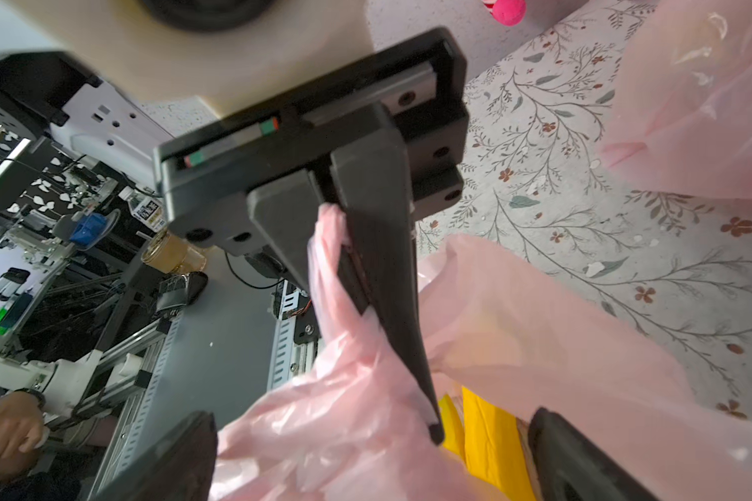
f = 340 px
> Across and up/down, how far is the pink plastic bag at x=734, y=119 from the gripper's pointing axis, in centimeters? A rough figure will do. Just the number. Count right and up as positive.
23, 6
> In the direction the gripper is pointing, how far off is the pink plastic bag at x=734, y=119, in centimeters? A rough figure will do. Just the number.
17
